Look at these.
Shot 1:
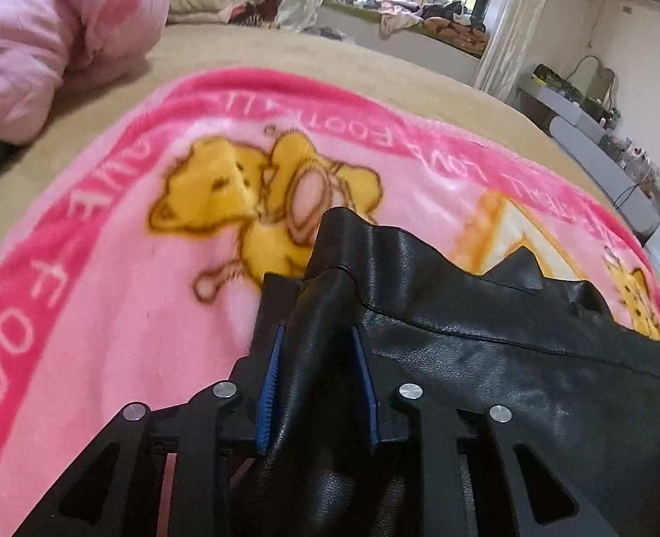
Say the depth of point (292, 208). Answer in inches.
About 8.9 inches.

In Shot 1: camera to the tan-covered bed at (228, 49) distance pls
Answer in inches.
About 26.3 inches.

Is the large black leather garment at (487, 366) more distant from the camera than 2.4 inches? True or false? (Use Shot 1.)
True.

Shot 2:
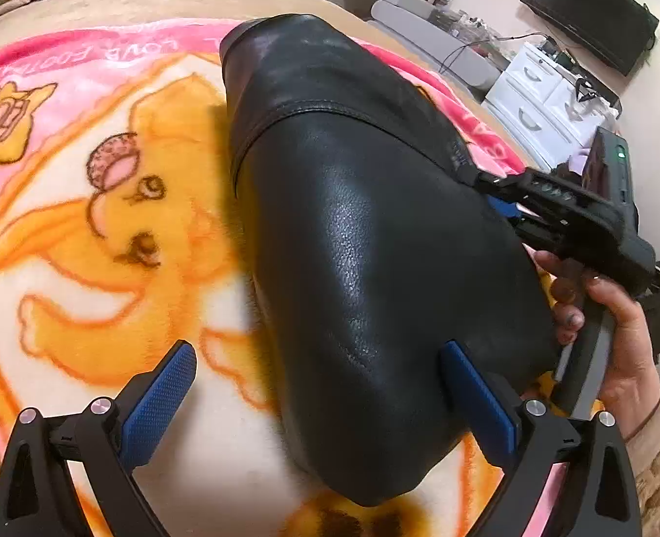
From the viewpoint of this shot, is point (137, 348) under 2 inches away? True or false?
False.

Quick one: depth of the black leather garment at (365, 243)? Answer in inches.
About 4.2 inches.

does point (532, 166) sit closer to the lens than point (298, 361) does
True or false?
False.

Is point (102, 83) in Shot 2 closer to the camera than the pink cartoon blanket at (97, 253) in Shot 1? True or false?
False.

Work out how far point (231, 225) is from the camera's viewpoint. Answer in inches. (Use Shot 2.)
About 7.4 inches.

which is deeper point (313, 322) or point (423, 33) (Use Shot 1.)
Point (423, 33).

